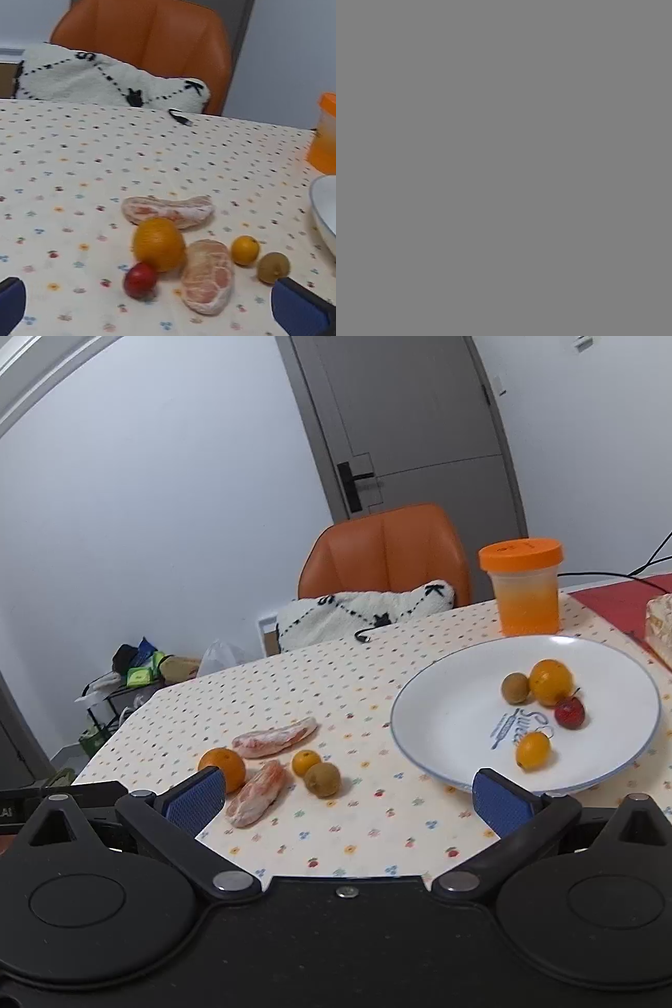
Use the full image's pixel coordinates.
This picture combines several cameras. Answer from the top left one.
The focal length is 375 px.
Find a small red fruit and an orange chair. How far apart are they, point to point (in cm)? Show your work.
Small red fruit: pixel (140, 280), depth ~ 24.3 cm
Orange chair: pixel (154, 36), depth ~ 94.6 cm
Offset across the image ~ 47.5 cm
Depth offset = 94.6 - 24.3 = 70.3 cm
Straight-line distance = sqrt(offset across the image**2 + depth offset**2) = sqrt(47.5**2 + 70.3**2) = 84.8 cm
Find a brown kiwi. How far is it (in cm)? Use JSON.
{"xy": [273, 266], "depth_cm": 28.0}
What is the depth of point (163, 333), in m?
0.230
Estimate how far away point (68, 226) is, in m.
0.299
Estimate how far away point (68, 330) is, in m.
0.216
